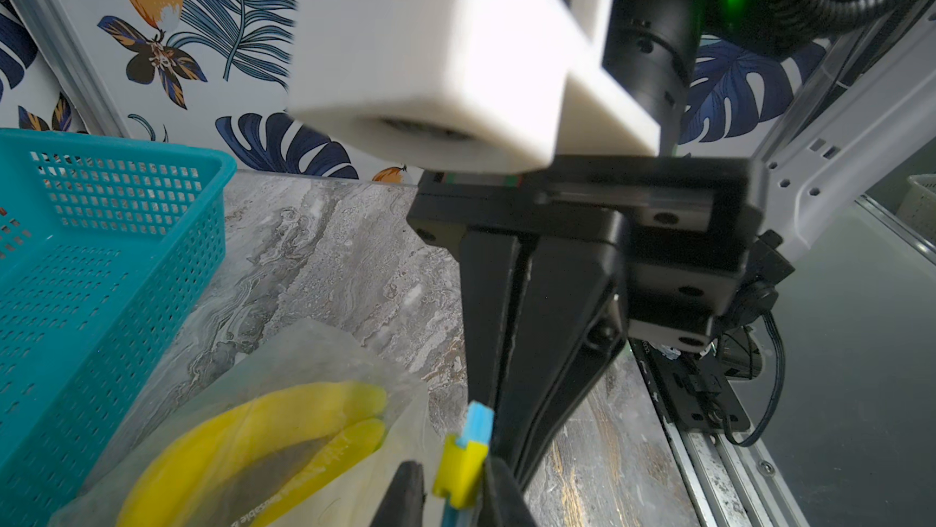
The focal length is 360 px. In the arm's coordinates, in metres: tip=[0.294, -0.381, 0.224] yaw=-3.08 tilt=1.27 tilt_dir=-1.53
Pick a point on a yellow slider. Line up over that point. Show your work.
Yellow slider: at (457, 469)
Spot straight below the gripper: (455, 480)
Gap right in the picture ~ -0.001 m
Gap up in the picture ~ -0.001 m
Picture right, in the arm's axes = (cos(yaw), sin(yaw)) = (cos(-3.08), sin(-3.08)) = (-0.998, -0.062)
Picture up, in the arm's axes = (-sin(yaw), cos(yaw)) = (0.062, -0.998)
Move = gap right * picture right + gap up * picture up = -0.001 * (-0.998, -0.062) + (-0.001) * (0.062, -0.998) = (0.001, 0.001) m
Goal = tip + move = (0.294, -0.381) + (0.001, 0.001) = (0.295, -0.380) m
Length of the move = sqrt(0.001**2 + 0.001**2) = 0.001 m
Lined up before moving (within 0.02 m)? 0.001 < 0.02, so yes
